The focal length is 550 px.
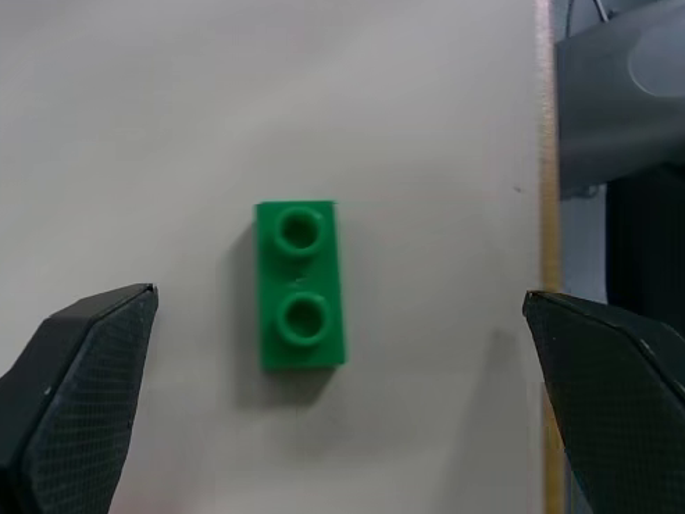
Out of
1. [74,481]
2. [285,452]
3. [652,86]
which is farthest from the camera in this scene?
[652,86]

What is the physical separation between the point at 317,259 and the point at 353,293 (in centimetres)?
1.1

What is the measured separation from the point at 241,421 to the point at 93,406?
1.55 inches

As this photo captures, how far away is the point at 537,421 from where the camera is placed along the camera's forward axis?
0.106 metres

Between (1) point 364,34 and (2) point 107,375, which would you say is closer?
(2) point 107,375

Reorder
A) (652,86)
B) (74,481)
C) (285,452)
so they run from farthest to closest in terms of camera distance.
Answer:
(652,86)
(285,452)
(74,481)

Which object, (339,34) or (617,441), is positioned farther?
(339,34)

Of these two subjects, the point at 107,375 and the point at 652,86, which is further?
the point at 652,86

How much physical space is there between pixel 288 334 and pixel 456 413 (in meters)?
0.036

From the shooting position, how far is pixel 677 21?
0.306 meters

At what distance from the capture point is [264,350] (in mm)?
104

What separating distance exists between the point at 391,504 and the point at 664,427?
5.3 cm

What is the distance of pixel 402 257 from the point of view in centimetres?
11.3

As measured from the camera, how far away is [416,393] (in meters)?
0.108

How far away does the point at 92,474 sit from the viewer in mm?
68

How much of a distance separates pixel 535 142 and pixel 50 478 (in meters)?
0.113

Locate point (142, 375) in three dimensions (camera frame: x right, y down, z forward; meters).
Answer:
(-0.039, 0.023, 0.103)

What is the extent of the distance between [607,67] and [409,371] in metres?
0.280

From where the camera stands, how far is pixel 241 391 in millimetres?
105

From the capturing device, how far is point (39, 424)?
2.26 inches

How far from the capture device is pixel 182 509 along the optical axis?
0.323 ft

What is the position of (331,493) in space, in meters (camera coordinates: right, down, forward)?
(-0.002, 0.045, 0.102)

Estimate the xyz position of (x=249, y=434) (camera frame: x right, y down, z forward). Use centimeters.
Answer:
(-1.8, 3.4, 10.3)
